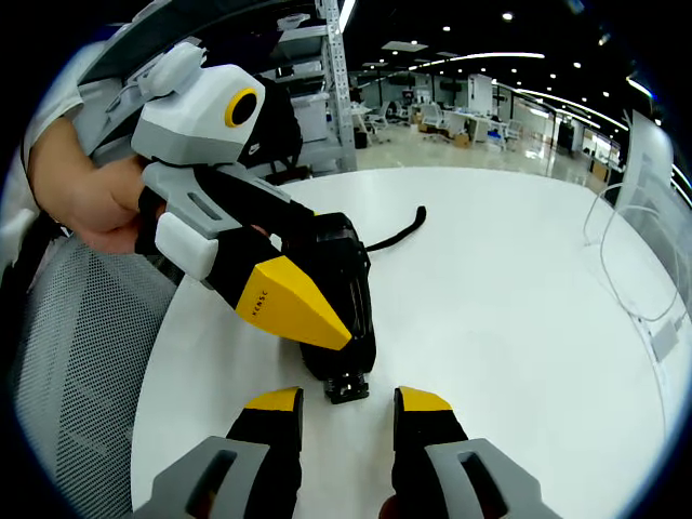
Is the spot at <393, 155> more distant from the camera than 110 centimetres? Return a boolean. true
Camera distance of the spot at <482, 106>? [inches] 132.1 inches or so.
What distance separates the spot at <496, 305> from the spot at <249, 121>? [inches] Looks like 9.3 inches.
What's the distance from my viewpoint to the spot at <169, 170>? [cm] 8.0 centimetres from the camera.
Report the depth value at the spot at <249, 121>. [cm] Roughly 10.4 centimetres from the viewpoint.
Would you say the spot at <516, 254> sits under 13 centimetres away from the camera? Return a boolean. false
